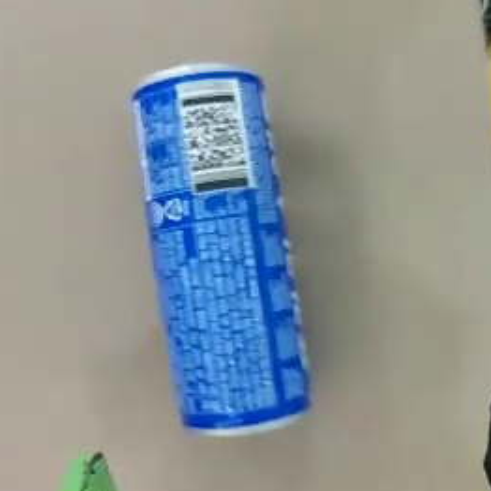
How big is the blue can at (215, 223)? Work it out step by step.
Actual size ~ 13.1 cm
Opposite edges: (191, 66), (249, 431)
Size in the image = sqrt((249 - 191)**2 + (431 - 66)**2) = 370 px
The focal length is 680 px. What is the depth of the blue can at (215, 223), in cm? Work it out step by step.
Depth = focal length * actual size / size in the image = 680 * 13.1 / 370 = 24.1 cm
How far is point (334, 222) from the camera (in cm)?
28.8
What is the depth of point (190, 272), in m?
0.24
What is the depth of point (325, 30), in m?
0.29
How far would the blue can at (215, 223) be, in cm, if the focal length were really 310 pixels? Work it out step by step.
Depth = focal length * actual size / size in the image = 310 * 13.1 / 370 = 11.0 cm
